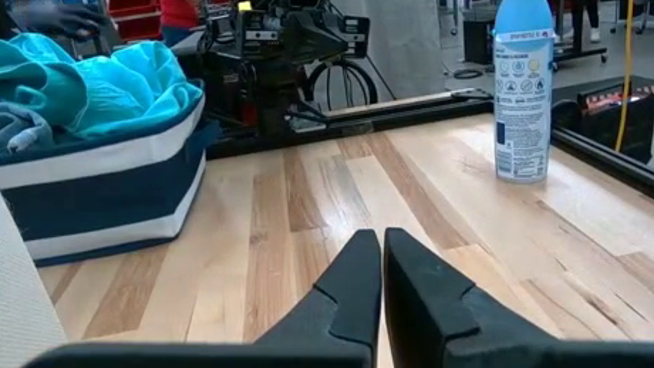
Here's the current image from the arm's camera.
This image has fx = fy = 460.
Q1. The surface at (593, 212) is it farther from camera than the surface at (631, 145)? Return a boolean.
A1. False

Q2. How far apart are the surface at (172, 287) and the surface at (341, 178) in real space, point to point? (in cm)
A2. Around 26.8 cm

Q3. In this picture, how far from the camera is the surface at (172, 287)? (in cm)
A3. Around 43.3 cm

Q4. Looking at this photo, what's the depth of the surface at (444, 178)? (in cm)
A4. Around 56.9 cm

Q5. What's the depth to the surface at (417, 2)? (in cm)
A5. Around 238.2 cm

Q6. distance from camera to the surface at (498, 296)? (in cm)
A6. Around 35.5 cm

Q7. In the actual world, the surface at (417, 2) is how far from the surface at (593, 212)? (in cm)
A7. Around 218.4 cm

